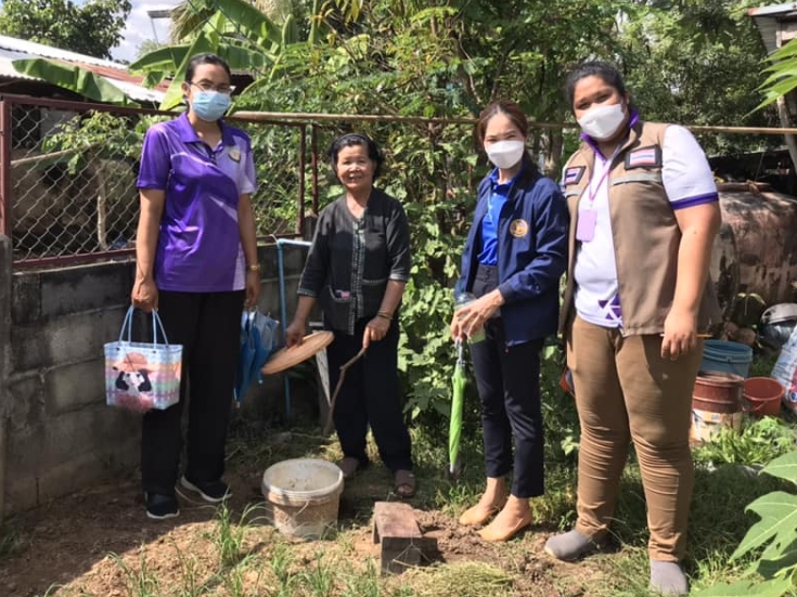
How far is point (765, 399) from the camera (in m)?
4.92
